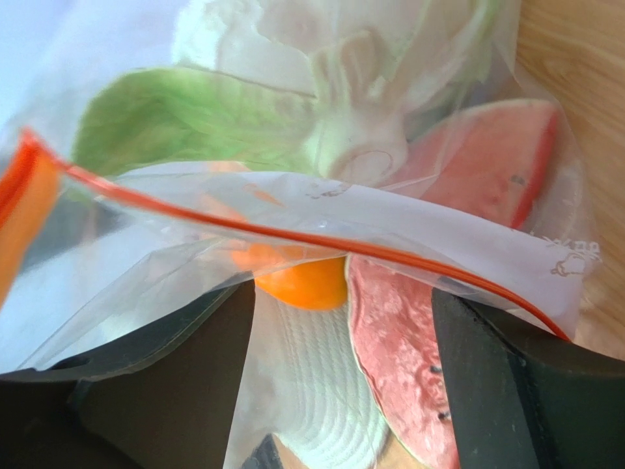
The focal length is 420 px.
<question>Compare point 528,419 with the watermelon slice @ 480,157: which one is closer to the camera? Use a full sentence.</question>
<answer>Of point 528,419 and the watermelon slice @ 480,157, the camera is closer to point 528,419.</answer>
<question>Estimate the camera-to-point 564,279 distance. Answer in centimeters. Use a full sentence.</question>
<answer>From the lens, point 564,279 is about 11.2 cm away.</answer>
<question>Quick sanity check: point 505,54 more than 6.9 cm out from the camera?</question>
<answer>Yes.</answer>
